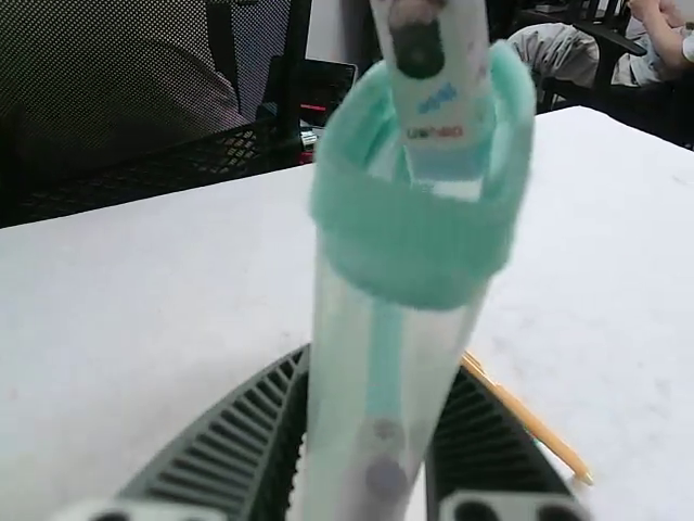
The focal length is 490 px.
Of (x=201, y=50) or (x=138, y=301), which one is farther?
(x=201, y=50)

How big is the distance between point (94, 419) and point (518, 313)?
0.278 metres

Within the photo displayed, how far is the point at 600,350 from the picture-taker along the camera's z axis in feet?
1.055

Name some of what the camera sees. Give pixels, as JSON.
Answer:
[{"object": "stick", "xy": [427, 64]}, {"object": "clear pouch", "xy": [412, 239]}, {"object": "yellow pencil", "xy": [530, 420]}]

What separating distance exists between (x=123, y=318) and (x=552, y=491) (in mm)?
314

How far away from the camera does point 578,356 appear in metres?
0.317

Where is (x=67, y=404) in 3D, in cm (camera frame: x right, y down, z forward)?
(-16.0, 8.0, 28.0)

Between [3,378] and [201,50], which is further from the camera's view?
[201,50]

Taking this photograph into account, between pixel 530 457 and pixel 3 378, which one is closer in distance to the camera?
pixel 530 457

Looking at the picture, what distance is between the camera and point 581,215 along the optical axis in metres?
0.459

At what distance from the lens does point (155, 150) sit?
68.4cm

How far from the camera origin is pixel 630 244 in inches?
16.52

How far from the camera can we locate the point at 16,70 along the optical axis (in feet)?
1.869

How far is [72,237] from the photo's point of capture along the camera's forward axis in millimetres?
402

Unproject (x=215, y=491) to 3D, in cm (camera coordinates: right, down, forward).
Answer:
(-2.2, 3.7, 8.1)

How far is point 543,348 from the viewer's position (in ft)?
1.057

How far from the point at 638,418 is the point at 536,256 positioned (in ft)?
0.516

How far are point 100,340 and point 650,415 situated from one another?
0.337 metres
